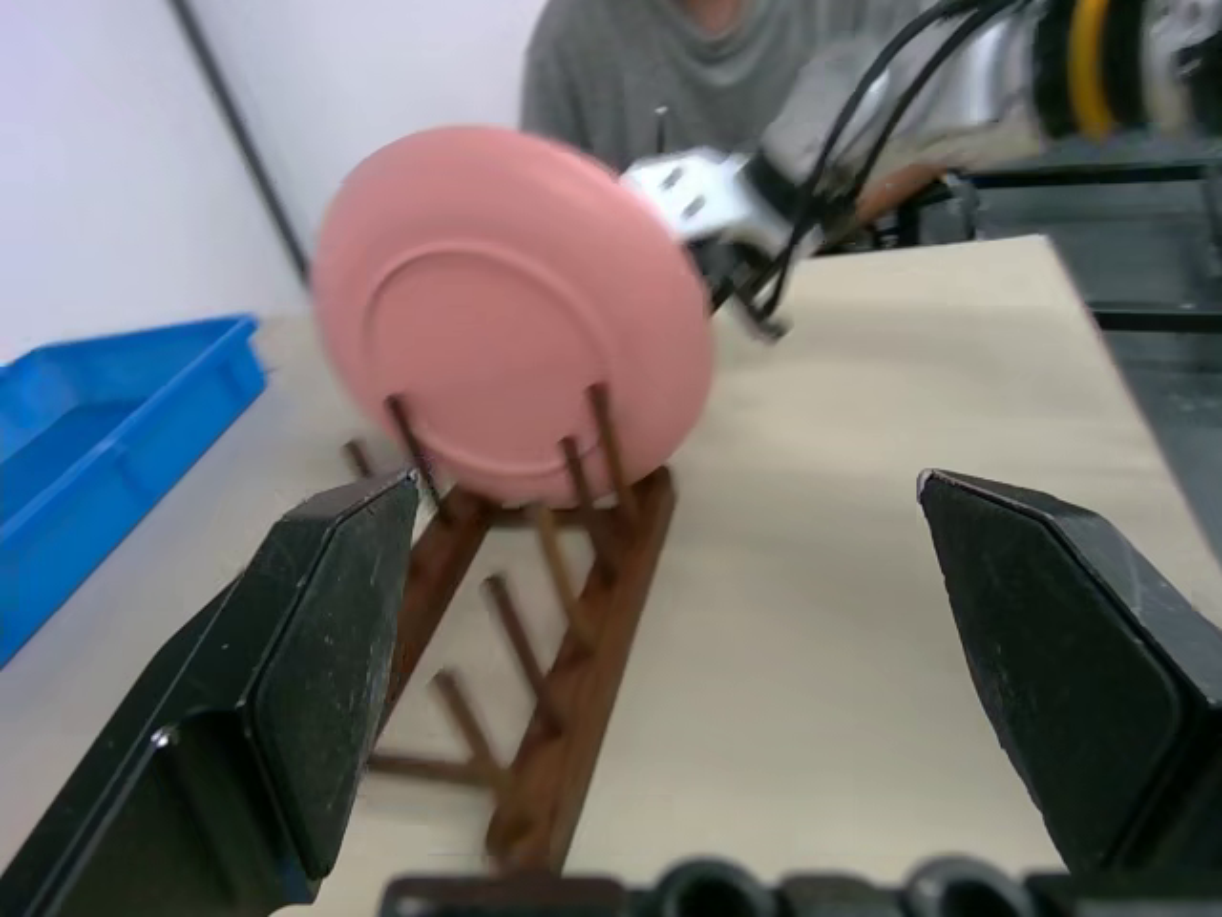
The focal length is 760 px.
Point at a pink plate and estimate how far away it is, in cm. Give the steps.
Pixel: (493, 277)
Edge pixels: (344, 183), (682, 439)
Apparent size = √((682 - 344)² + (439 - 183)²) = 424 px
Actual size ≈ 18.0 cm
Distance from the camera = focal length × actual size / apparent size = 760 × 18.0 / 424 = 32.3 cm
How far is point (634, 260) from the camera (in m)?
0.296
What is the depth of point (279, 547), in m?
0.074
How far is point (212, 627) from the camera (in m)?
0.065
